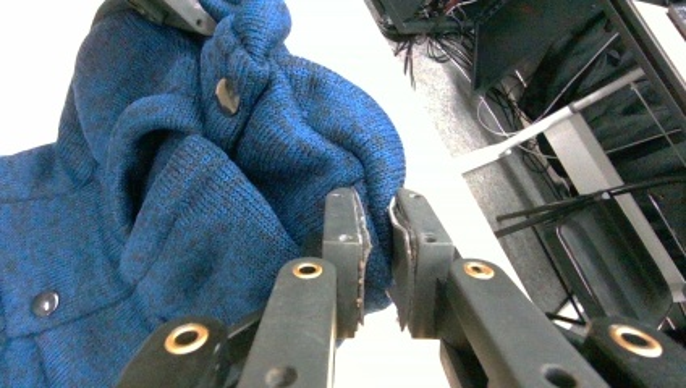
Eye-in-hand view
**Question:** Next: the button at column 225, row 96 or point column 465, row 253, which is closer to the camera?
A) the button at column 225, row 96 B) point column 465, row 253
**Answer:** A) the button at column 225, row 96

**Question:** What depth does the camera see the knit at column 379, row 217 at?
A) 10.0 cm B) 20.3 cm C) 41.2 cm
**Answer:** A) 10.0 cm

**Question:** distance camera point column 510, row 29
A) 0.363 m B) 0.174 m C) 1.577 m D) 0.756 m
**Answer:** C) 1.577 m

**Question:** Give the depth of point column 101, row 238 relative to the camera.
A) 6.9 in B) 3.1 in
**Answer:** A) 6.9 in

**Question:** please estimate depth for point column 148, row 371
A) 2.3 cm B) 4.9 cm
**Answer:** B) 4.9 cm

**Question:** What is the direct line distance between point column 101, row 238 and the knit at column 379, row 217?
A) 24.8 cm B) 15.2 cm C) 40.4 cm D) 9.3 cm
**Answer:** B) 15.2 cm

